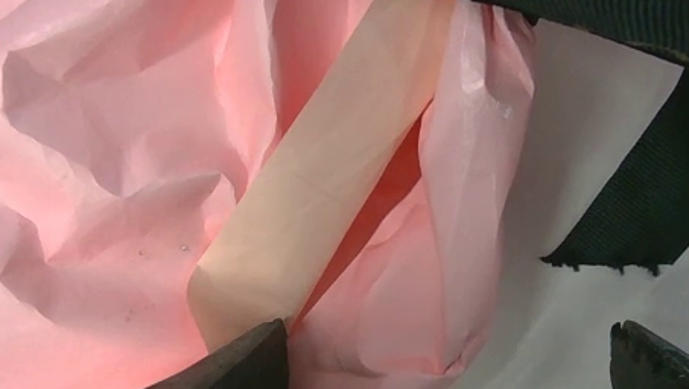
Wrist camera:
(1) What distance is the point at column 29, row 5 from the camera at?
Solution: 13 centimetres
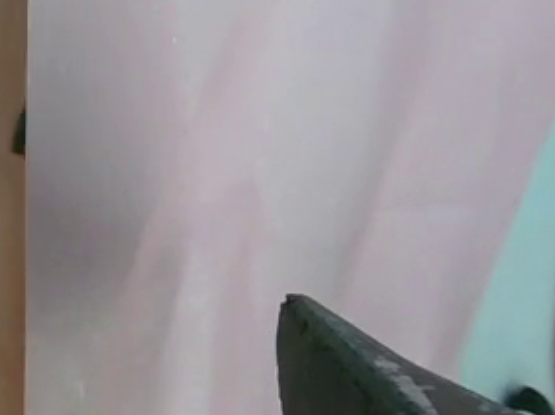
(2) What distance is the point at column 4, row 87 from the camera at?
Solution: 19 centimetres
